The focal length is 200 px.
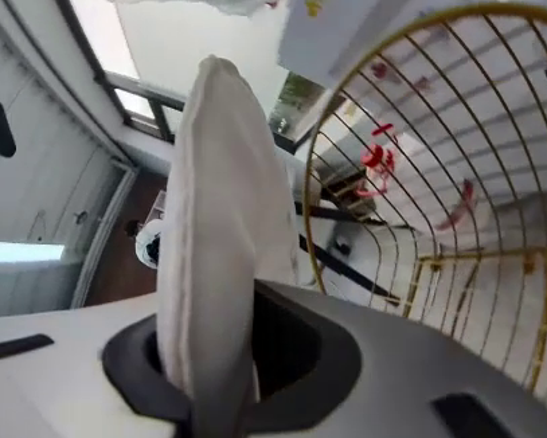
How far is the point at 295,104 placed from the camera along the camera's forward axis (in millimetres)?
1344

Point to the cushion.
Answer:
[219, 234]

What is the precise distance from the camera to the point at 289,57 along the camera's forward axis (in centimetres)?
29.1

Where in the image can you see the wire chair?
(461,179)

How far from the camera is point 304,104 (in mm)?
1326

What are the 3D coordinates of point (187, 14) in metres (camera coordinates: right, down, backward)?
(-0.439, -1.131, -0.707)

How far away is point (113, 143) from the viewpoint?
87.67 inches

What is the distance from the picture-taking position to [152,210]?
118.89 inches

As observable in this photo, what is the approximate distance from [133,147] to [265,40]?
230.0cm

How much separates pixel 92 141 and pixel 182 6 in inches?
94.87

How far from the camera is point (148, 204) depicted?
3.124 metres

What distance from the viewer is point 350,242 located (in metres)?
1.314

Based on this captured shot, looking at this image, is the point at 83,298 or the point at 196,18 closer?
the point at 196,18

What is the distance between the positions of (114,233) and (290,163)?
3.531 metres

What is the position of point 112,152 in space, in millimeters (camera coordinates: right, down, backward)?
(-2455, -953, -2379)

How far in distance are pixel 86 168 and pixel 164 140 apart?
4.184ft

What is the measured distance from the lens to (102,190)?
269.3cm

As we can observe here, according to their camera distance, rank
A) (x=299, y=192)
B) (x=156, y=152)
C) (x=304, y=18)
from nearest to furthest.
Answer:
(x=304, y=18), (x=299, y=192), (x=156, y=152)

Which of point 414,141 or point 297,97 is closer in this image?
point 414,141
